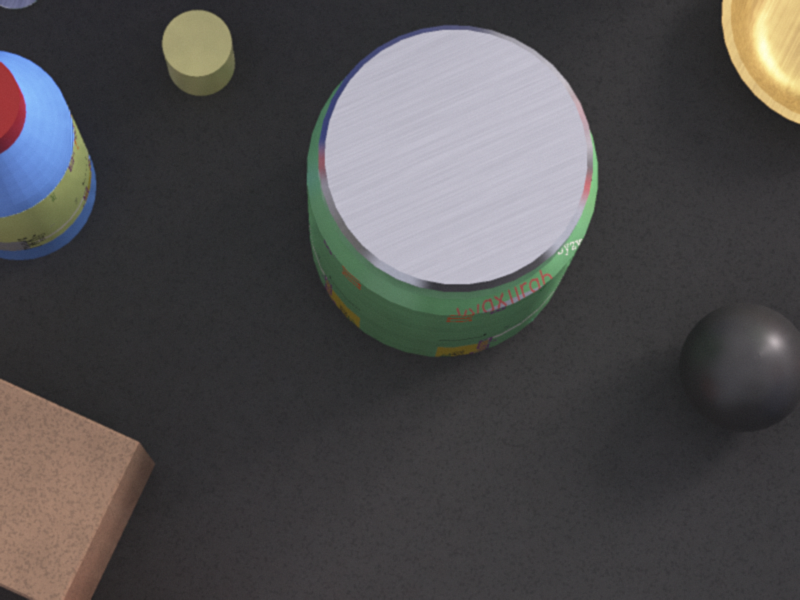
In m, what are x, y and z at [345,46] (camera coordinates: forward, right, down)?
(0.734, -0.019, -0.089)

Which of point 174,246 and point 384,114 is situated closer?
point 384,114

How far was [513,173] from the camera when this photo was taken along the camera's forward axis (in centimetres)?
62.2

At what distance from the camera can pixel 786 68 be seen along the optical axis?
73.3cm

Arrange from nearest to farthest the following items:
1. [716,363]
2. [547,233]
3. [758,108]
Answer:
[547,233] < [716,363] < [758,108]

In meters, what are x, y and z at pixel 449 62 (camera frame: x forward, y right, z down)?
(0.627, 0.015, -0.071)

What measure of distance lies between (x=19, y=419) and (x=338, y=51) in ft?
0.590

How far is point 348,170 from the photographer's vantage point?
62.0 centimetres

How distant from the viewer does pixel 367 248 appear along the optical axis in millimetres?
616

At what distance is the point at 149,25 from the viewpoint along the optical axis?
733 mm

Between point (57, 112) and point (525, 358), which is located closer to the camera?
point (57, 112)

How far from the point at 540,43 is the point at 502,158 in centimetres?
12.5

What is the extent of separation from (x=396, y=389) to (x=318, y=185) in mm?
102

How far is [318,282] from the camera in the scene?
0.717m

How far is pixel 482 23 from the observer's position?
29.01 inches

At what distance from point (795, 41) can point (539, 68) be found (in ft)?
0.478

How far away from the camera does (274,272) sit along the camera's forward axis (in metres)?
0.718

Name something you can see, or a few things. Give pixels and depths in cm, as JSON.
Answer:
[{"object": "cylinder", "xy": [198, 52], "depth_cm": 70.8}]
